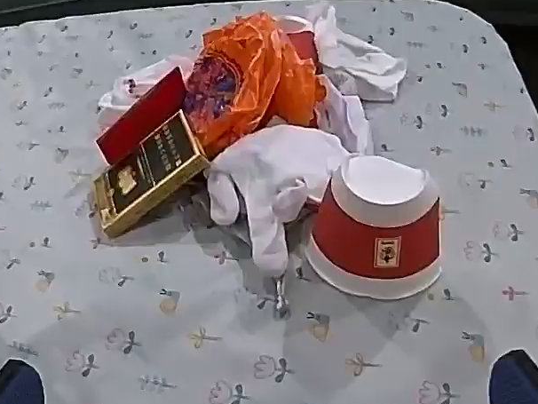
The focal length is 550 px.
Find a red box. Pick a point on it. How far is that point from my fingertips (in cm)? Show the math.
Where the fingertips would meet: pixel (261, 340), depth ≈ 13.1 cm
Red box: pixel (143, 120), depth ≈ 41.9 cm
Forward = object depth - fingertip depth = 41.9 - 13.1 = 28.8 cm
Right of the fingertips ≈ -9.3 cm
Down from the fingertips ≈ -9.6 cm
Straight-line distance = √(forward² + right² + down²) = √(28.8² + (-9.3)² + (-9.6)²) = 31.8 cm
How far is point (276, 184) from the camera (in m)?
0.367
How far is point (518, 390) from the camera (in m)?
0.097
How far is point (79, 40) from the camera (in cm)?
59.9
